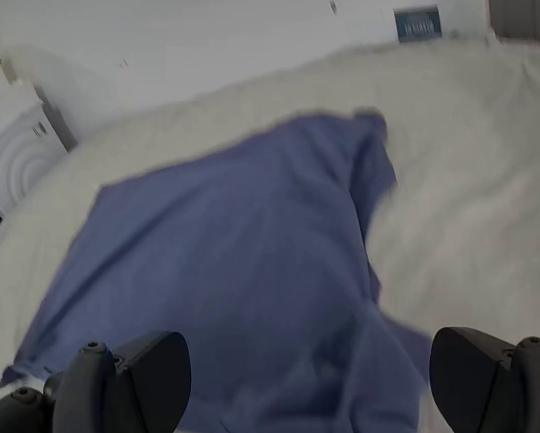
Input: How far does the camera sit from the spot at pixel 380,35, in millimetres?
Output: ~906 millimetres
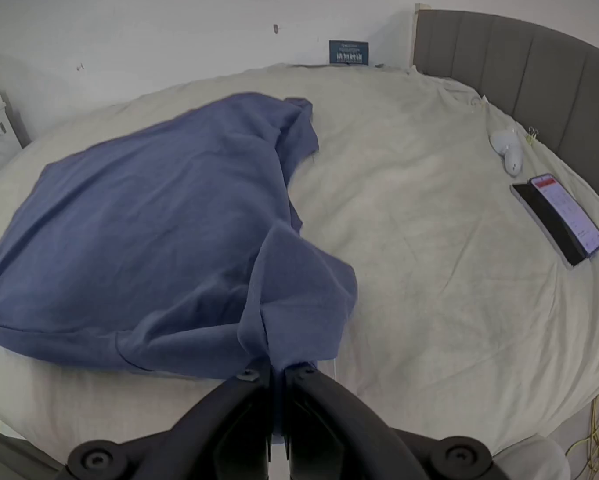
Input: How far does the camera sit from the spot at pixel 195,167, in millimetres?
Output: ~300 millimetres
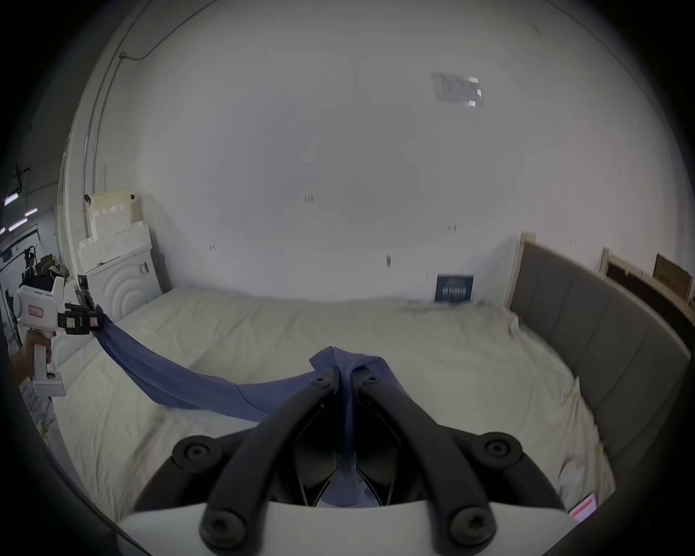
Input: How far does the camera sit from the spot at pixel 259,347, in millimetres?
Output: ~616 millimetres
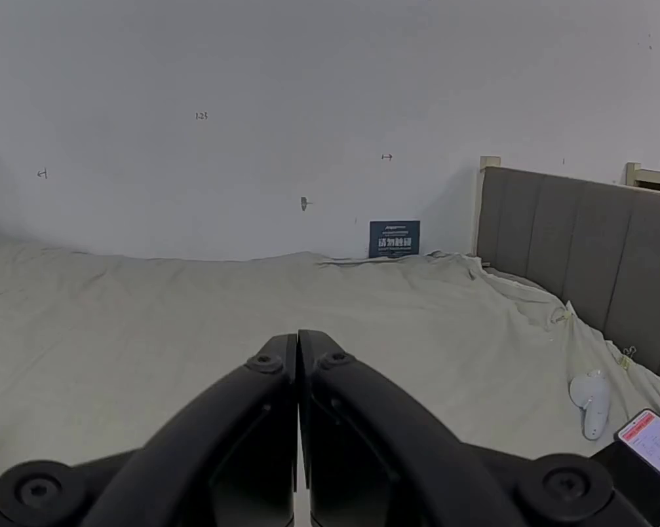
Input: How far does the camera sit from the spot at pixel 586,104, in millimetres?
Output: ~1191 millimetres
